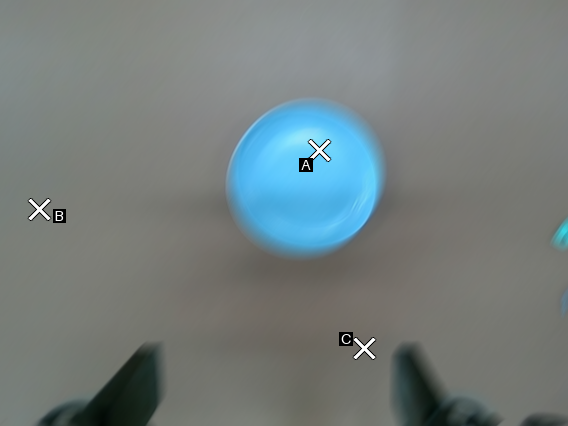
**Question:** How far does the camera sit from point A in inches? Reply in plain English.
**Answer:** It's roughly 20.8in from the lens.

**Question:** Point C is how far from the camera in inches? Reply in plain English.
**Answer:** I'd estimate 23.8in.

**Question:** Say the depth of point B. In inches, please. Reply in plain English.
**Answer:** Roughly 22.8in.

